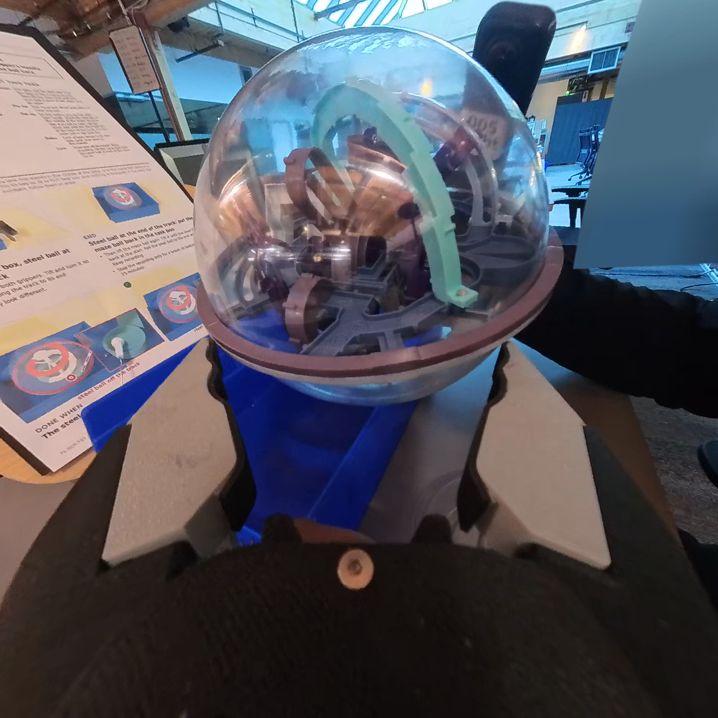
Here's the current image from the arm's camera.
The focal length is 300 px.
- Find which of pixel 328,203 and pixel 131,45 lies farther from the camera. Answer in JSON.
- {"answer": "pixel 131,45"}
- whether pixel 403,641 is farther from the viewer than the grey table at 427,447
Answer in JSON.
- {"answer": false}
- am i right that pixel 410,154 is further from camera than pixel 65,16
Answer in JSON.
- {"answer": false}
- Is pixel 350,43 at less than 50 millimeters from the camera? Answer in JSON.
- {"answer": false}
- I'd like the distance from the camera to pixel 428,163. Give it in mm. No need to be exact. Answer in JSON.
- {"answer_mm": 83}
